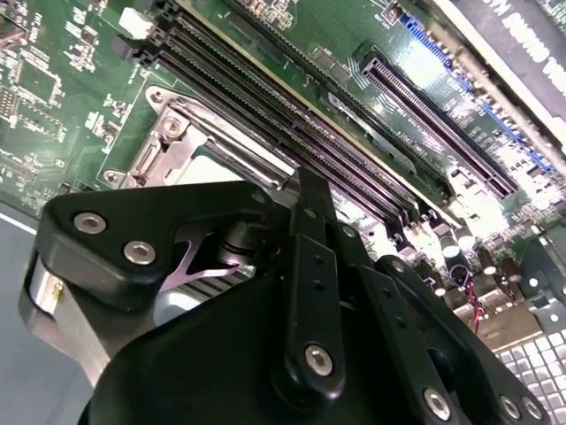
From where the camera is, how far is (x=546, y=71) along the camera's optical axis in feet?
0.22

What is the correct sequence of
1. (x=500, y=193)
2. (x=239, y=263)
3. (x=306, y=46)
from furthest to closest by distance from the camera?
(x=500, y=193) > (x=306, y=46) > (x=239, y=263)

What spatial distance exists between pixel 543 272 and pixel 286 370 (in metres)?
0.18

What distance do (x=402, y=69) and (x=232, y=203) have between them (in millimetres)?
86

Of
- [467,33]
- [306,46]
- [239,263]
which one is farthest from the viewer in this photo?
[306,46]

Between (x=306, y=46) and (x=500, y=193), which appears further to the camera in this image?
(x=500, y=193)

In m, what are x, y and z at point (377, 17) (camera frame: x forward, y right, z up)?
(0.125, 0.034, 0.069)

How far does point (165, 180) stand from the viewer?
17.3cm

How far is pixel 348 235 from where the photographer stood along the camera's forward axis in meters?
0.12

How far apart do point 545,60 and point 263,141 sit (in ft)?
0.36

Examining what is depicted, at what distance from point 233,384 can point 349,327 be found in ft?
0.12

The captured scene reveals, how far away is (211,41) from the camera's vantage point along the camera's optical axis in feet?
0.43

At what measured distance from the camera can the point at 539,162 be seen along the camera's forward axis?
0.15 m

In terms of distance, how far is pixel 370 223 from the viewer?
187 mm

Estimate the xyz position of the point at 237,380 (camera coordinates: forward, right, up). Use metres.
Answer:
(0.062, -0.008, -0.031)

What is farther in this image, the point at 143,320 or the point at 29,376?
the point at 29,376

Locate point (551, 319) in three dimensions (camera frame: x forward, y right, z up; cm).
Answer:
(17.5, 13.6, -5.5)

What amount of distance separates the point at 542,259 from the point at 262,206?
0.518 ft

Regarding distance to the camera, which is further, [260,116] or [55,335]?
[260,116]

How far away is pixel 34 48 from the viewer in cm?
14.4

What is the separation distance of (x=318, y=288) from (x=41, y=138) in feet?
0.54

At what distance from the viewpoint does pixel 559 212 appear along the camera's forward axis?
0.17m

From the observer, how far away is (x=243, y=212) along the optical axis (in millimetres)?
106
